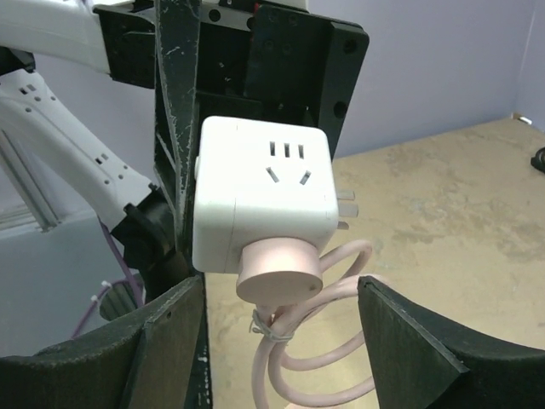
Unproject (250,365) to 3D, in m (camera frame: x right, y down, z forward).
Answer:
(-0.024, 0.183, 0.417)

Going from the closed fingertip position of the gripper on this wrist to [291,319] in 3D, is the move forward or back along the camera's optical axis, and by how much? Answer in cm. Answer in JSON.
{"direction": "forward", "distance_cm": 2.7}

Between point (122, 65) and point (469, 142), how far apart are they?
26.96 inches

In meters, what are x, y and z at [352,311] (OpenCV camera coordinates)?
(0.099, 0.133, 0.454)

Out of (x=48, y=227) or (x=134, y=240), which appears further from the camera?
(x=48, y=227)

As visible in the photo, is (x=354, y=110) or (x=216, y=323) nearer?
(x=216, y=323)

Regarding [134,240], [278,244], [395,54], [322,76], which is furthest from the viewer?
[395,54]

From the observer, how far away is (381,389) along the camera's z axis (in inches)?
4.41

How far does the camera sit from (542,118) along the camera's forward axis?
76.5 centimetres

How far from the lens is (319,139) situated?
0.551 ft

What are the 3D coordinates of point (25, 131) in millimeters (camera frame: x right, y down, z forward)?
(-270, -80, 411)

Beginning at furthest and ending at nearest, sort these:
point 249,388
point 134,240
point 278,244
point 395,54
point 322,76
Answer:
point 395,54 → point 134,240 → point 249,388 → point 322,76 → point 278,244

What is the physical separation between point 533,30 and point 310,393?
0.83 m

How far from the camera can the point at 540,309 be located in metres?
0.41

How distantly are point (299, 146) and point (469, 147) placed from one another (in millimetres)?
685

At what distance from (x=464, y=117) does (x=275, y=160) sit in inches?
32.04

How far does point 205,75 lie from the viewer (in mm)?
205

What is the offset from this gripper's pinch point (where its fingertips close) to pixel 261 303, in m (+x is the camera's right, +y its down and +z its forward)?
(-0.008, 0.015, 0.011)

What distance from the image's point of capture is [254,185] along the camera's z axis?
0.14m

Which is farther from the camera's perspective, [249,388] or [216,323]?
[216,323]

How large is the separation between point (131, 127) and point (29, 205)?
0.800ft

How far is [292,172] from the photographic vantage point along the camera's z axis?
0.15 meters

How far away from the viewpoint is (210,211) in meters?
0.14

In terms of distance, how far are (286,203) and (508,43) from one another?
33.58 inches

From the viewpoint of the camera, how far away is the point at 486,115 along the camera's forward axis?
82.9cm

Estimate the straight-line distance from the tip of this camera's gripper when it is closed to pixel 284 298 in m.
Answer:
0.01

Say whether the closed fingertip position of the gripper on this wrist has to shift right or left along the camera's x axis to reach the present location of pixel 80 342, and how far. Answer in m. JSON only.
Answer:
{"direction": "left", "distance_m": 0.045}
